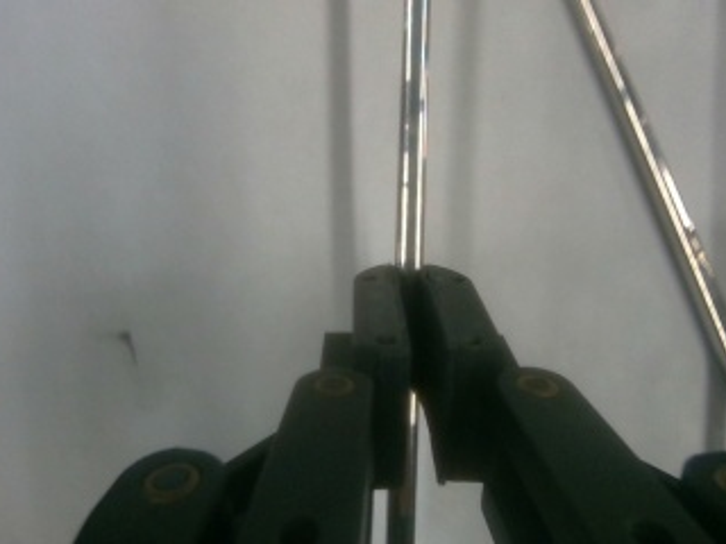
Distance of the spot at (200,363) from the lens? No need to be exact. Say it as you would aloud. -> fourteen centimetres
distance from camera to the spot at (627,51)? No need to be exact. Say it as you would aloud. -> fourteen centimetres
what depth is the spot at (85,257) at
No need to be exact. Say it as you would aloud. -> thirteen centimetres
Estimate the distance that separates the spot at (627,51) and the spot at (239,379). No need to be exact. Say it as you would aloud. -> fifteen centimetres
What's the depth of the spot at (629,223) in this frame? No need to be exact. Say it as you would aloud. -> fifteen centimetres
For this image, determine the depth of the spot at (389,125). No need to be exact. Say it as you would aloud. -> fourteen centimetres
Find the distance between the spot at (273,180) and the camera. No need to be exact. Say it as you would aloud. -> thirteen centimetres
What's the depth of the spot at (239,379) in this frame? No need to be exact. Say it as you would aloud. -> fourteen centimetres
